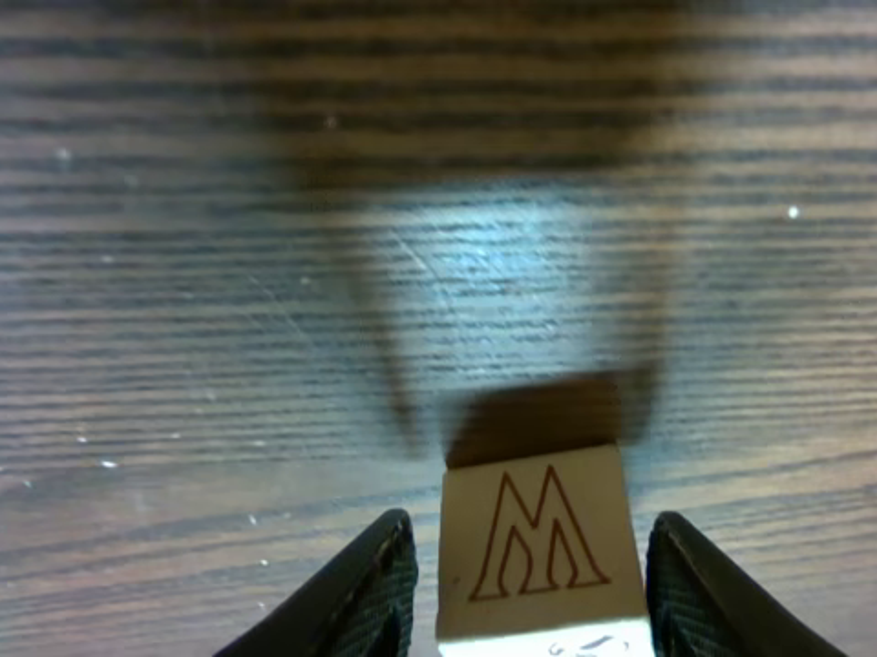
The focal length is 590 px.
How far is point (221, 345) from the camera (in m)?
0.080
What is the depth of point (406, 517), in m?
0.091
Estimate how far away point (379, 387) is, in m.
0.088
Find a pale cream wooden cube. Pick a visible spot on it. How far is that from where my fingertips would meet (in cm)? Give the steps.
Where the fingertips would meet: pixel (526, 543), depth: about 9.5 cm
Pale cream wooden cube: pixel (539, 555), depth: about 9.0 cm
Forward = object depth - fingertip depth = 9.0 - 9.5 = -0.5 cm
Right of the fingertips: about 0.2 cm
Down from the fingertips: about 0.0 cm
Straight-line distance = sqrt(forward^2 + right^2 + down^2) = sqrt((-0.5)^2 + 0.2^2 + 0.0^2) = 0.5 cm
